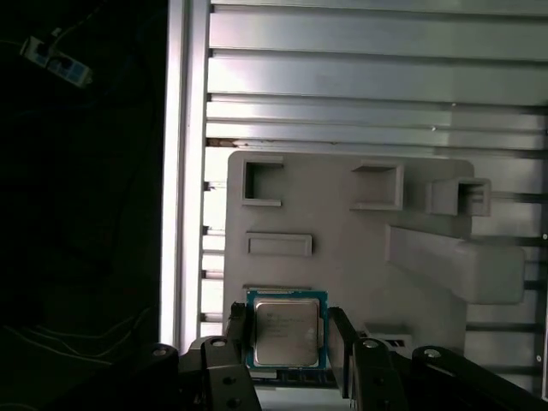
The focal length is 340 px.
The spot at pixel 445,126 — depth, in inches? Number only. 11.9
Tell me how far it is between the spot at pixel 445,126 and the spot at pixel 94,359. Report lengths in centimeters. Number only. 129.2
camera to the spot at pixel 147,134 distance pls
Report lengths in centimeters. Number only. 114.1
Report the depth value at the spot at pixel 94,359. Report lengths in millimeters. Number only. 1160
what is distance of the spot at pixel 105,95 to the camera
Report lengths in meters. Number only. 1.134
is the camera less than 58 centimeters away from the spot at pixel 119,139 No
